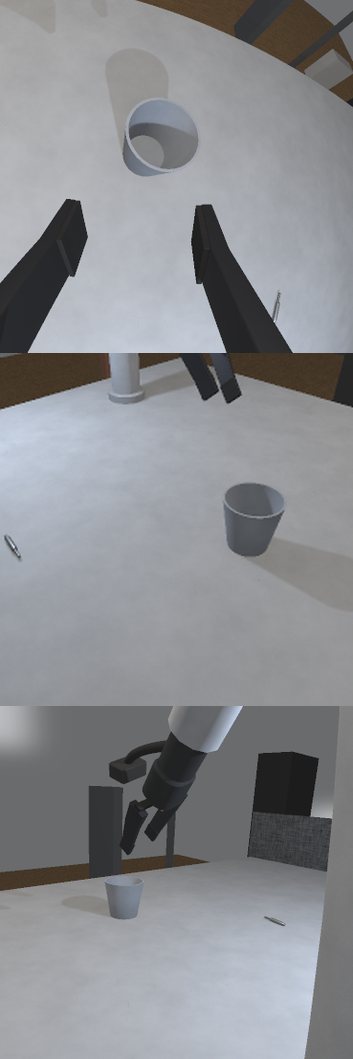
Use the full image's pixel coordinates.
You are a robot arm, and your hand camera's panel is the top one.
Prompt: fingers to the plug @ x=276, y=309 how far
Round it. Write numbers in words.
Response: thirty-four centimetres

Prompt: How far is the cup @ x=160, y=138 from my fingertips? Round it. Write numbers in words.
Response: twenty centimetres

